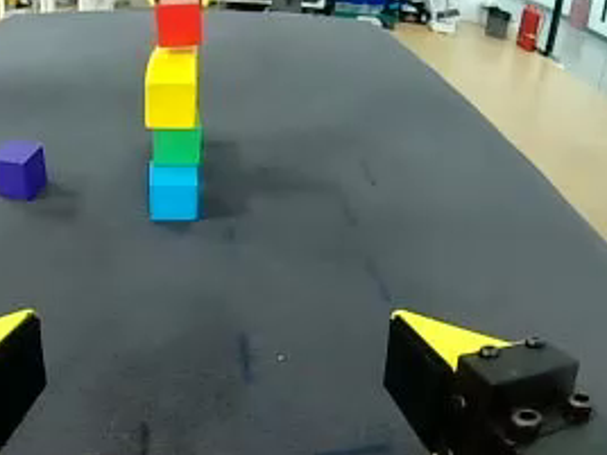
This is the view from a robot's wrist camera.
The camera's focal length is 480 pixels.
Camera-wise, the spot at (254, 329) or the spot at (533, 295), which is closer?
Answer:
The spot at (254, 329) is nearer.
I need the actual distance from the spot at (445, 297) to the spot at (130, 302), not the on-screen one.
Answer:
My estimate is 18.0cm.
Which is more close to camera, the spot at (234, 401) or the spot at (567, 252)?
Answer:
That's the spot at (234, 401).
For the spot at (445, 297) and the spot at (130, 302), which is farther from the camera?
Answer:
I think the spot at (445, 297).
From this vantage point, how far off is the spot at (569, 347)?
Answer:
Maybe 25.1cm.
